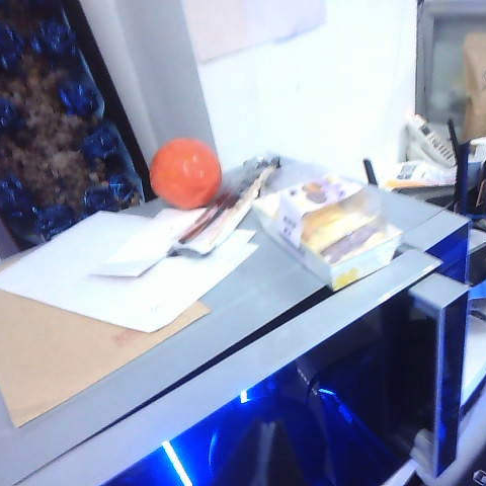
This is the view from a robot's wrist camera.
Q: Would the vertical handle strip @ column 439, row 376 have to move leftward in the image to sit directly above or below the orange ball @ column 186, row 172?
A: Yes
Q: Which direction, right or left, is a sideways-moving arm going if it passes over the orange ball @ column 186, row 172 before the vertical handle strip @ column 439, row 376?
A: Right
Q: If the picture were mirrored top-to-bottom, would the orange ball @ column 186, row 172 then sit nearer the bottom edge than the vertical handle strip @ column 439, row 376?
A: Yes
